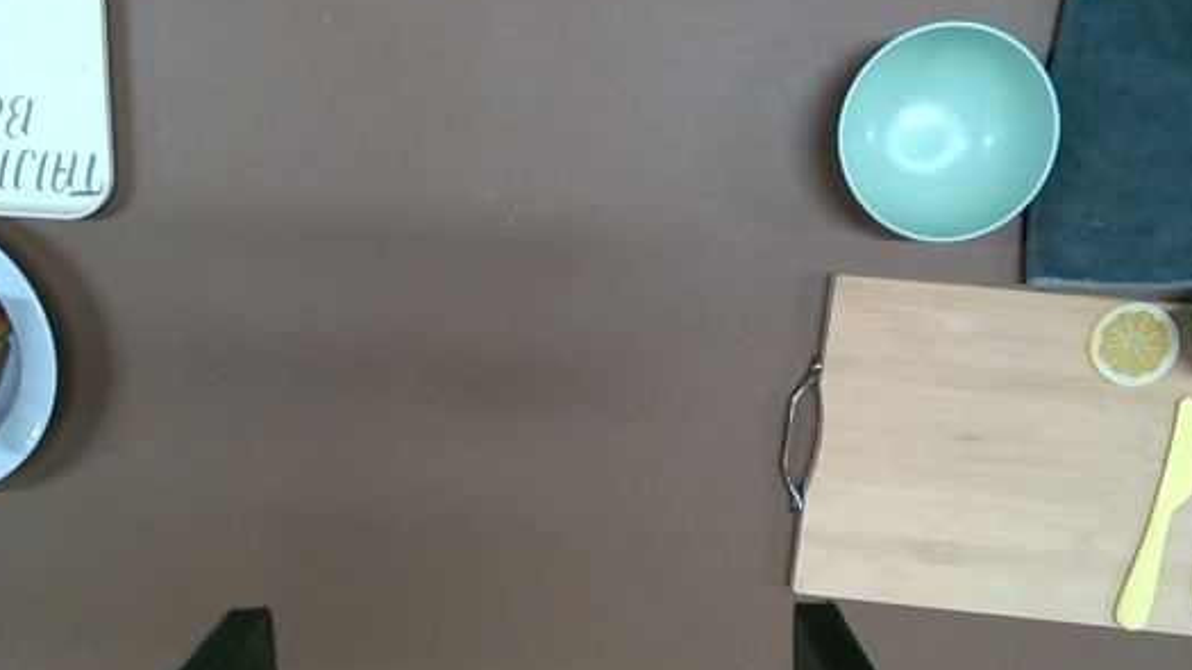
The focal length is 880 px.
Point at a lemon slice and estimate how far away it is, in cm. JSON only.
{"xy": [1138, 339], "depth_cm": 58.7}
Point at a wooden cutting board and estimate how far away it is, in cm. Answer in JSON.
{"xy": [986, 475], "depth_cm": 61.4}
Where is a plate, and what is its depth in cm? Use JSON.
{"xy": [12, 421], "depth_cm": 64.0}
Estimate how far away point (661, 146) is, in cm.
59.9
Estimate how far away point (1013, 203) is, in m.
0.545
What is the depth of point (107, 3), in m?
0.608
